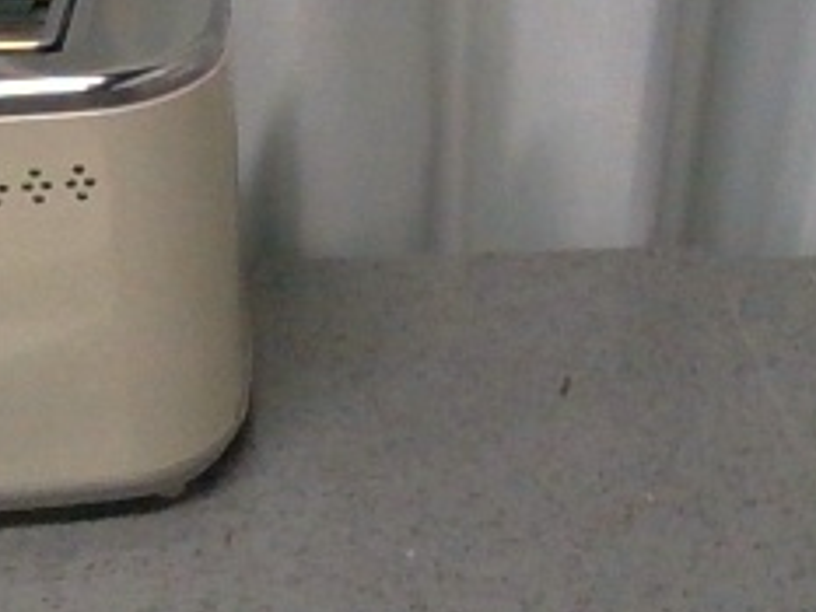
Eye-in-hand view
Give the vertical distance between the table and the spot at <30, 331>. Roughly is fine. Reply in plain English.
It's 92 mm up.
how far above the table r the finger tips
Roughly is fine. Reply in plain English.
I'd estimate 283 mm.
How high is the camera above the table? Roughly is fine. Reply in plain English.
It's 353 mm up.
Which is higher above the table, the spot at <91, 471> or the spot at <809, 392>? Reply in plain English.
The spot at <91, 471> is higher.
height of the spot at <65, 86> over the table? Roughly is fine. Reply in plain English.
It's 180 mm up.
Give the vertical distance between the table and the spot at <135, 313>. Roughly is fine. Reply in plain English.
Its height is 95 mm.
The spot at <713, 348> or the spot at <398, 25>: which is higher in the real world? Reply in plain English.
It's the spot at <398, 25>.
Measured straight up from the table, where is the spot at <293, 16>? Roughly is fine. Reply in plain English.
It's 122 mm up.
